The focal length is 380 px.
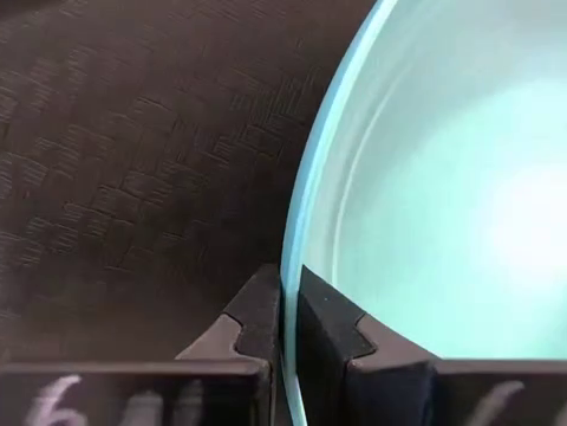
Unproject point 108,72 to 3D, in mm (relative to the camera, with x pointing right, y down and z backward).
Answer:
(-60, -48, -126)

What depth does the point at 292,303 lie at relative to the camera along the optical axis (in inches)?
3.54

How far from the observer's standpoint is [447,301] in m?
0.147

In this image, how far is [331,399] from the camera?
67 millimetres

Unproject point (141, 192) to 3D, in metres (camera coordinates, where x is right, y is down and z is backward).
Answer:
(-0.050, -0.007, -0.131)

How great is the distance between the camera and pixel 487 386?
0.123ft

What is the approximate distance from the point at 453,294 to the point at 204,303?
93mm

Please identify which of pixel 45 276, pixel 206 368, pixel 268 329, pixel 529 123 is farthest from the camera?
pixel 529 123

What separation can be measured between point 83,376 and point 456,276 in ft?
0.462

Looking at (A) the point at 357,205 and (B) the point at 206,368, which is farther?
(A) the point at 357,205

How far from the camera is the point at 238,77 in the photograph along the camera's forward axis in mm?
144

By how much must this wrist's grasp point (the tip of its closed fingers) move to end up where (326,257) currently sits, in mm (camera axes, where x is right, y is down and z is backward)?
(13, -6, -13)

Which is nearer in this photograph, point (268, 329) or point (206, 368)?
point (206, 368)

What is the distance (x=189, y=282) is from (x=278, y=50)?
9.5 cm

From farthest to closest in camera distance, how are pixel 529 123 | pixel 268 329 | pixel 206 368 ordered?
pixel 529 123, pixel 268 329, pixel 206 368

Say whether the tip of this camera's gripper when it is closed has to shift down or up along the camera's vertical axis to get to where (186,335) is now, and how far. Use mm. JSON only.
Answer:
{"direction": "down", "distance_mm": 25}

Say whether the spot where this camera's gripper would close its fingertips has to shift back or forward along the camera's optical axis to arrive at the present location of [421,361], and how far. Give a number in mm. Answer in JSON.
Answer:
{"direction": "back", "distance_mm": 69}

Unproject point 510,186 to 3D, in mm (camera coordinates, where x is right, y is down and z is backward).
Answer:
(83, -10, -148)

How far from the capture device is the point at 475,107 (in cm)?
13.5

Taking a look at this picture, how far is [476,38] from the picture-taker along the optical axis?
12.4 centimetres

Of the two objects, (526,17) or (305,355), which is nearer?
(305,355)

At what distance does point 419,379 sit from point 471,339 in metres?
0.130

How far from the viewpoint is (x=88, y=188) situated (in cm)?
12.5

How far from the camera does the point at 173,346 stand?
0.137 metres

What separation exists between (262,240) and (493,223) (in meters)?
0.086

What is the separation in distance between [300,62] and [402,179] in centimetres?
6.3

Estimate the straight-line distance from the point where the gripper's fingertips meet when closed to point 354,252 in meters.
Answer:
0.031
